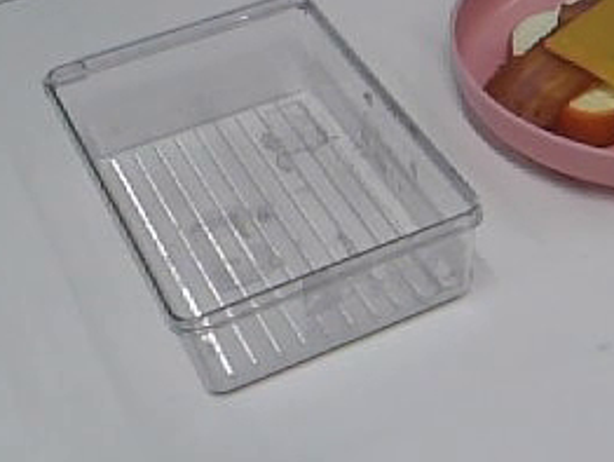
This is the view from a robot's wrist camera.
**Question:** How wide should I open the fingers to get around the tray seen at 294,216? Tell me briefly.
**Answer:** I'd say 13.5 centimetres.

